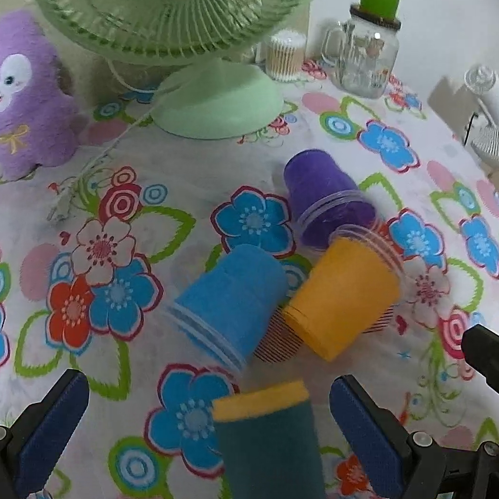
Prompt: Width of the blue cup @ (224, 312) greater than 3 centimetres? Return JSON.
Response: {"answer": true}

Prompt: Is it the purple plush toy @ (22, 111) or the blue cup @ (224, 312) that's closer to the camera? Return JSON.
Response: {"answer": "blue cup"}

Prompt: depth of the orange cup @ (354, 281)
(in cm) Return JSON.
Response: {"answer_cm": 17.9}

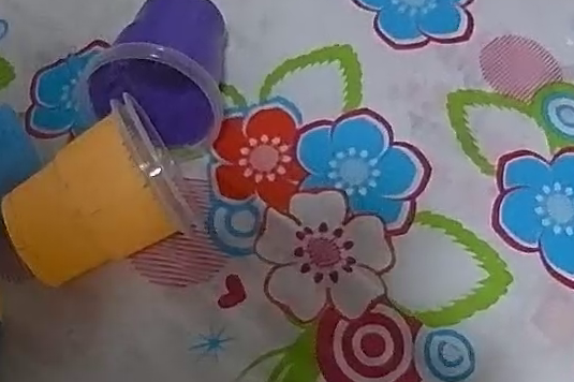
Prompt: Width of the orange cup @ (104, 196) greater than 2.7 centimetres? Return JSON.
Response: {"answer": true}

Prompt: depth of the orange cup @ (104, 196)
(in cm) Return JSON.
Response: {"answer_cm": 28.9}

